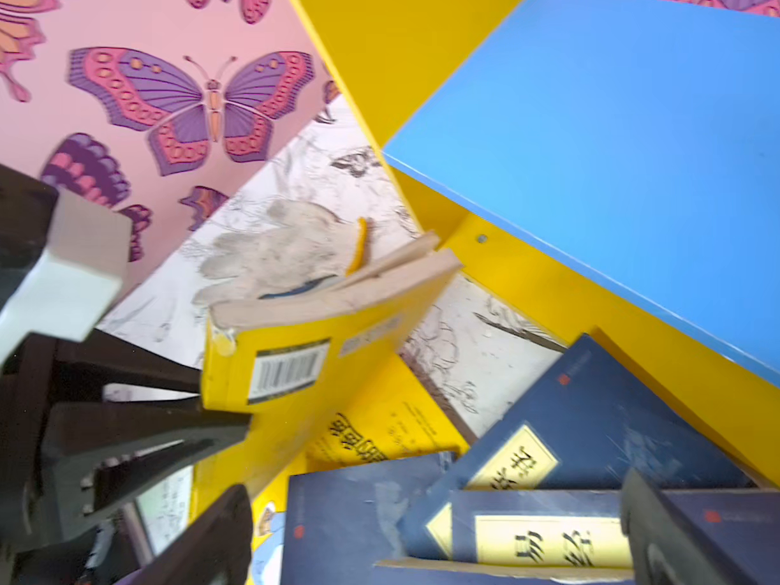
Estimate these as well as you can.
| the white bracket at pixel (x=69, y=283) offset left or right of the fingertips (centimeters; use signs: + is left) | 10.3 |
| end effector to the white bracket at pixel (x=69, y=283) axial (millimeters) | 41 |
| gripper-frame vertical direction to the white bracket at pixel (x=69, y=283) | up |
